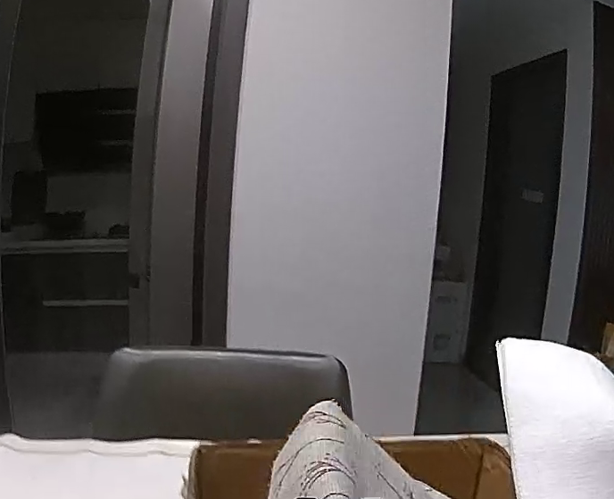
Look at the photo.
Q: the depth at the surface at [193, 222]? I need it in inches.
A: approximately 62.9 inches
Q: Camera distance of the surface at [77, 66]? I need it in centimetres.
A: approximately 333.1 centimetres
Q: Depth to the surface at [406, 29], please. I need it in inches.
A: approximately 60.3 inches
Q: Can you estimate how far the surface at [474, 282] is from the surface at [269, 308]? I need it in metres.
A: approximately 2.541 metres
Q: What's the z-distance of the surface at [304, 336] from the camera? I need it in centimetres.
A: approximately 157.2 centimetres
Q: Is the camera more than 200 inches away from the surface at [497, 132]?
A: no
